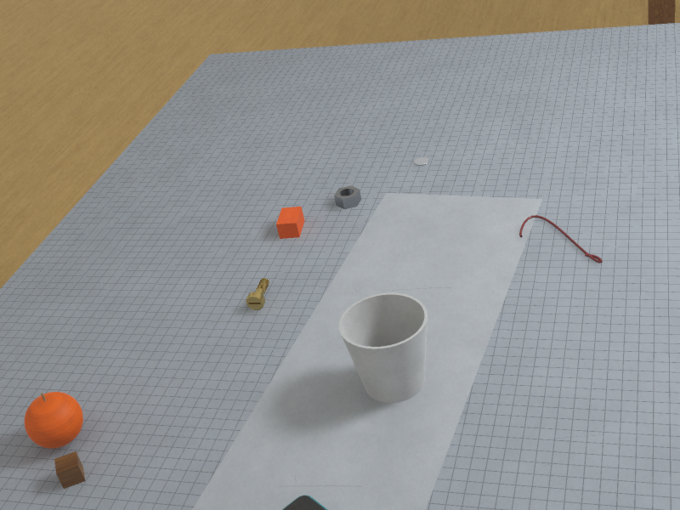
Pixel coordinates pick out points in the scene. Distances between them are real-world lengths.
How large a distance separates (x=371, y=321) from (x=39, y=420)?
36.2cm

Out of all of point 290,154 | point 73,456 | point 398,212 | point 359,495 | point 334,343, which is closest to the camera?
point 359,495

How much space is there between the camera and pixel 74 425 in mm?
1016

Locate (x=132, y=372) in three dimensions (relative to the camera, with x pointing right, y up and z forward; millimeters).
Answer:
(-242, -137, 1121)

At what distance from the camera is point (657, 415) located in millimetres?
920

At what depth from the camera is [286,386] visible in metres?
1.05

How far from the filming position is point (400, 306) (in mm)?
1014

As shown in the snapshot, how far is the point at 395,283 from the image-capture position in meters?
1.18

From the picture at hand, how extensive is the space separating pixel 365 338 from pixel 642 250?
14.39 inches

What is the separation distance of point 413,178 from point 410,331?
16.15 inches

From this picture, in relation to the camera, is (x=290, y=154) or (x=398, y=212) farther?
(x=290, y=154)

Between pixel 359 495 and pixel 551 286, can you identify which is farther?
pixel 551 286

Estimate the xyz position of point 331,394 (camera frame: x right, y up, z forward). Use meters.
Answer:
(-0.010, -0.149, 1.027)

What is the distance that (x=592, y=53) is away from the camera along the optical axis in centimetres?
163.0

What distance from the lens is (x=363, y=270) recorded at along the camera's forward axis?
121.0 cm

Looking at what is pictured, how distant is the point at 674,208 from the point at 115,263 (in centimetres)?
74.5

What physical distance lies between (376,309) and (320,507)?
0.23 m

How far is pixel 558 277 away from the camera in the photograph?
1128 mm

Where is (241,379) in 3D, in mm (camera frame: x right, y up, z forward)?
(-110, -139, 1075)

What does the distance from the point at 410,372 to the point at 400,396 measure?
0.108 ft

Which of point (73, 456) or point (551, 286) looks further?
point (551, 286)

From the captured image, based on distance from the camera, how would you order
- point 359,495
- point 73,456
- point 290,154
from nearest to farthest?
point 359,495 < point 73,456 < point 290,154

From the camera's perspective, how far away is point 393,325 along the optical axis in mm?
1028
